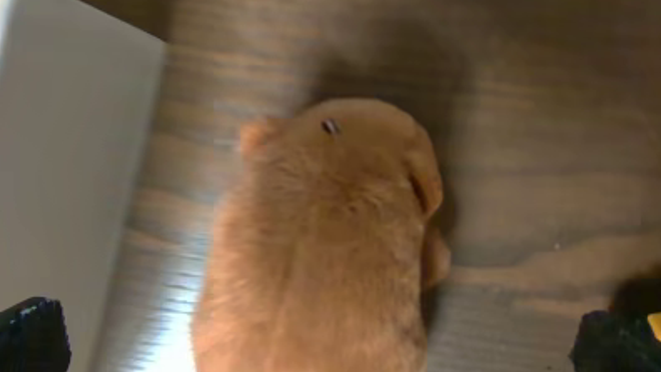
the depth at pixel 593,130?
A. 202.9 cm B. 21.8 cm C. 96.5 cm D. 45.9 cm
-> B. 21.8 cm
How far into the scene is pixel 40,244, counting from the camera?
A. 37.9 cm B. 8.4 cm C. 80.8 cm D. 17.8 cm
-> D. 17.8 cm
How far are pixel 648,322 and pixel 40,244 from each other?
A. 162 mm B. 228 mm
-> B. 228 mm
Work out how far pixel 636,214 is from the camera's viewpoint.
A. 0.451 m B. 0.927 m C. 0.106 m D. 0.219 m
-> D. 0.219 m
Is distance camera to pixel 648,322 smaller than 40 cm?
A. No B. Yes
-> B. Yes
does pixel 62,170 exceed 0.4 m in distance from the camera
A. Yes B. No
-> B. No
